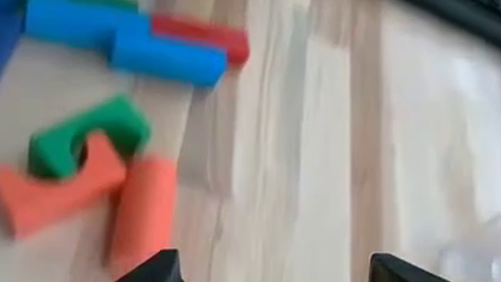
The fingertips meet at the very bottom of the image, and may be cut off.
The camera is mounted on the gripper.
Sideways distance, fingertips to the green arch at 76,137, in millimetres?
About 98 millimetres to the left.
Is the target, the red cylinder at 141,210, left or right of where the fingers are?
Left, no doubt.
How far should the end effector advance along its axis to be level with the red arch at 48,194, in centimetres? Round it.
Close to 12 centimetres.
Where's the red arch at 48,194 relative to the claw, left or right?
For the red arch at 48,194, it's left.
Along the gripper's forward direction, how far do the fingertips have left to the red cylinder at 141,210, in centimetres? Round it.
The red cylinder at 141,210 is 13 centimetres ahead.
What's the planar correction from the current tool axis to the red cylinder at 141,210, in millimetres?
You'd move 61 millimetres to the left and 40 millimetres down.
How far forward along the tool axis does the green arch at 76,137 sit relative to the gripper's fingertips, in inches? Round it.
About 6 inches along the axis.
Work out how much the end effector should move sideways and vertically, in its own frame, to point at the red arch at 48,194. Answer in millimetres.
The in-plane displacement from the gripper axis to the red arch at 48,194 amounts to 103 millimetres to the left and 26 millimetres down.
